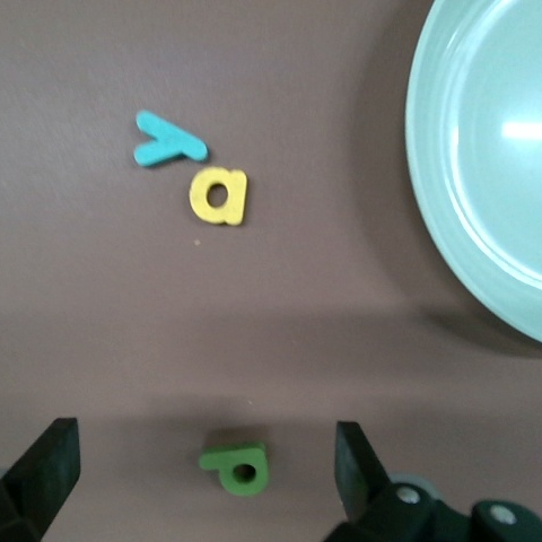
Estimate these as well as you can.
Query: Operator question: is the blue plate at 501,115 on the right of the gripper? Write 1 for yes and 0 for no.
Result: 1
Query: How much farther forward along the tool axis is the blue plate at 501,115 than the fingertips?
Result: The gripper's remaining advance to be level with the blue plate at 501,115 is 4.0 cm.
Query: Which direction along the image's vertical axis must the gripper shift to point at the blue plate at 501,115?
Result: In the wrist camera frame, the gripper points at the blue plate at 501,115 by going up.
